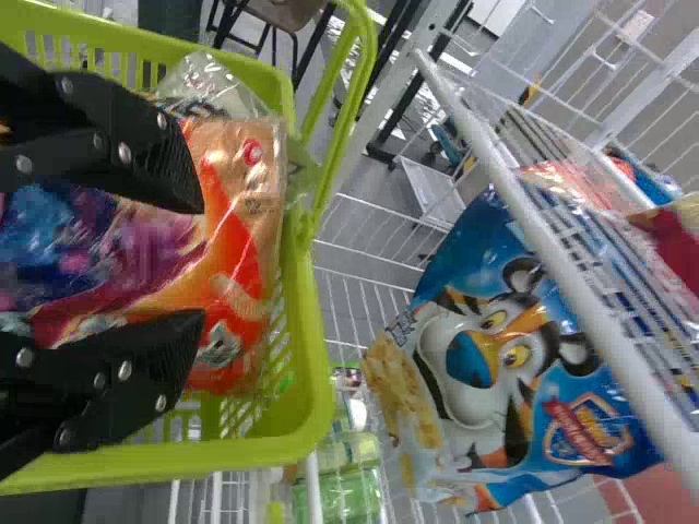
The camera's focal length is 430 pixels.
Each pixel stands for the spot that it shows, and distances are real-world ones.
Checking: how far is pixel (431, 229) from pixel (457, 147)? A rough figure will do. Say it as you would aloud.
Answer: eighty-two centimetres
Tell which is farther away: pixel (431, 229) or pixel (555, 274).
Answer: pixel (431, 229)
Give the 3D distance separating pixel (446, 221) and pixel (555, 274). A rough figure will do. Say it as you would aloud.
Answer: two hundred eleven centimetres
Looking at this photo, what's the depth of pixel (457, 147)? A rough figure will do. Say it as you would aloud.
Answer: two hundred eighty-seven centimetres
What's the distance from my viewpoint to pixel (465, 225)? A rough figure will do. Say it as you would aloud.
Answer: forty-three centimetres
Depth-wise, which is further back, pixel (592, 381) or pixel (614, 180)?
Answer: pixel (614, 180)
